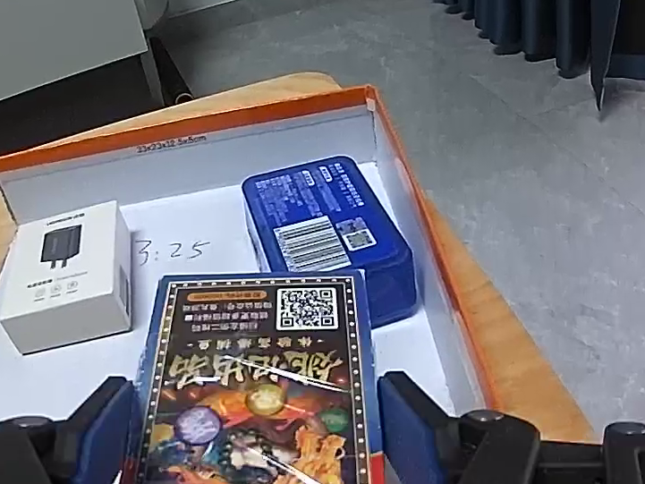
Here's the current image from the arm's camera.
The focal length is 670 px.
Input: Tell me if the small white charger box is wider than 10 cm.
Output: no
Input: Checking: how far is the small white charger box from my camera right now? I need it in centimeters.
Output: It's roughly 30.3 cm from the lens.
Input: distance camera the blue plastic case at x=315, y=217
I need it in centimeters.
Output: It's 29.3 cm away.
